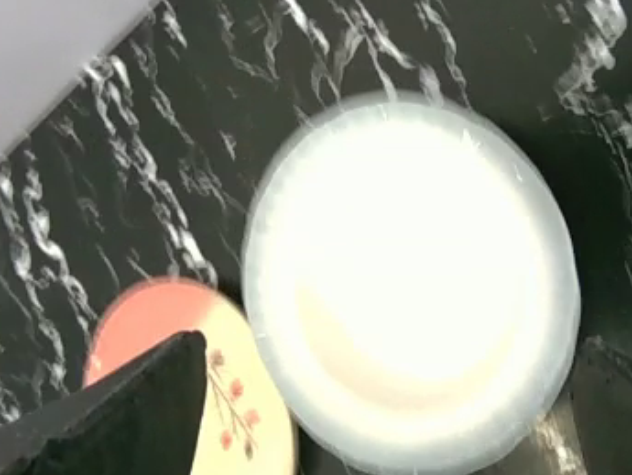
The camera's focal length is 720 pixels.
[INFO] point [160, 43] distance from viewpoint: 54.7 cm
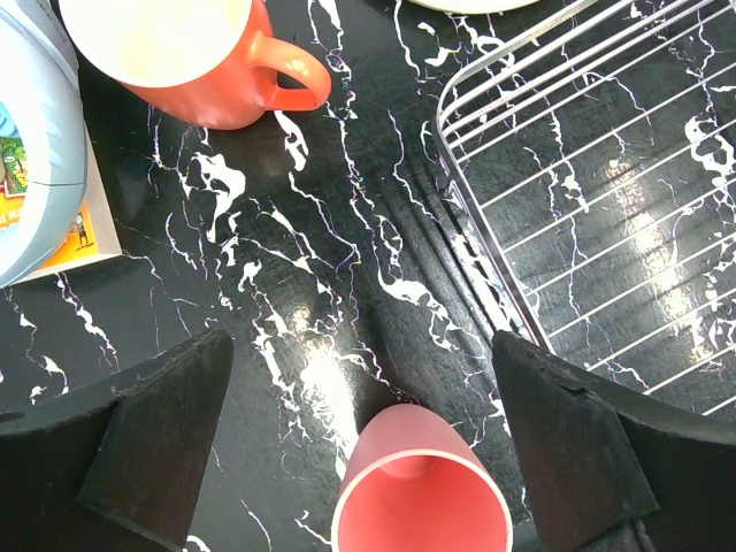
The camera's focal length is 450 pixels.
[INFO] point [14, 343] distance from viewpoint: 29.5 cm
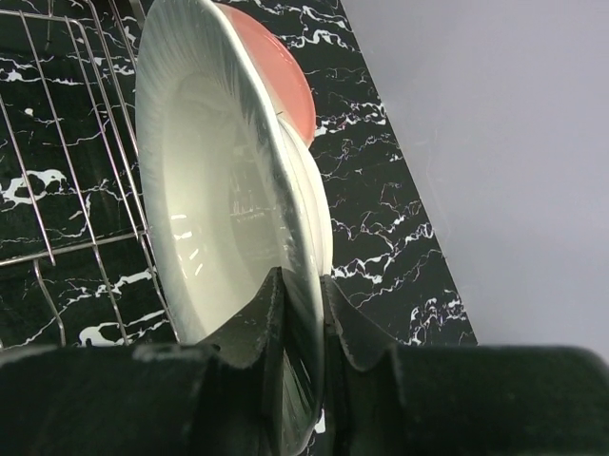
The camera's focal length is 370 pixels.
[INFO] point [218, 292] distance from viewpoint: 23.0 cm
